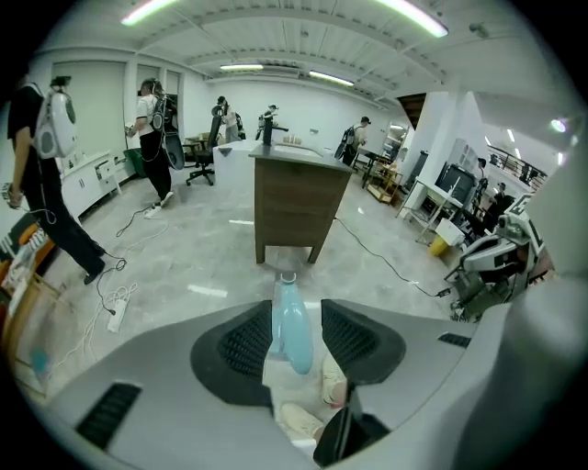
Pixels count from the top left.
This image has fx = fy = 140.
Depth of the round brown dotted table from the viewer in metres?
I can't answer that: there isn't a round brown dotted table in the photo.
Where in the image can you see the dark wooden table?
(297, 197)
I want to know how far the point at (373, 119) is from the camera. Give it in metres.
Approximately 3.72 m.
